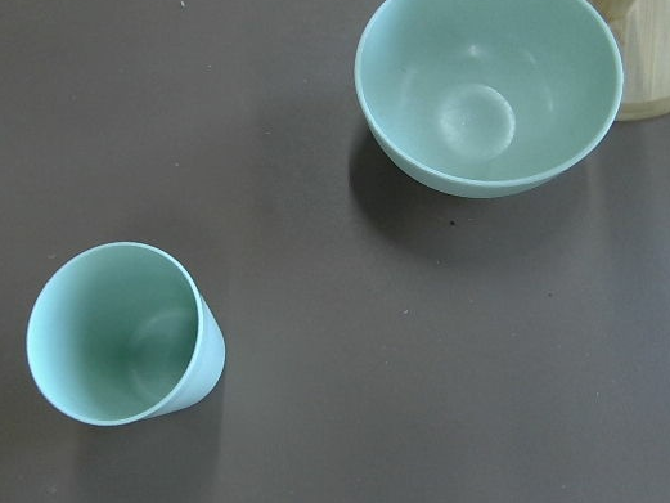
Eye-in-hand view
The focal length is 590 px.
What's the depth of point (76, 386) in this frame in millimetres? No need to be exact. -> 269 millimetres
Determine whether point (80, 293) or point (439, 21) is closer to the camera. -> point (80, 293)
In this picture, how far from the camera is point (434, 402) in millimetres? No need to be exact. -> 311 millimetres
Estimate how far from the lens point (242, 310) is. I need it in millimetres. No need to be exact. -> 333 millimetres
What's the distance from my viewpoint to point (572, 408) in millimetres? No need to be exact. -> 307 millimetres
Has point (513, 331) got more than 500 millimetres of space between it and the camera? Write 1 for yes and 0 for no. -> 0
How much distance lies between point (572, 408) and point (76, 386), point to point in millimetres? No need to be exact. -> 244 millimetres
